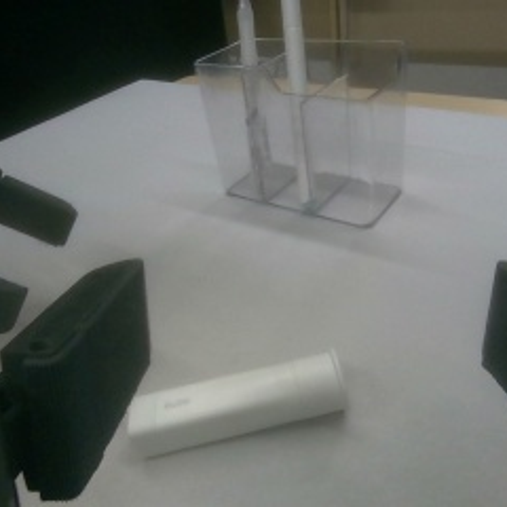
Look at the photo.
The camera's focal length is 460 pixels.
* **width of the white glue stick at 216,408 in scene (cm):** 2.3
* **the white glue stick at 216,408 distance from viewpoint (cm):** 18.1
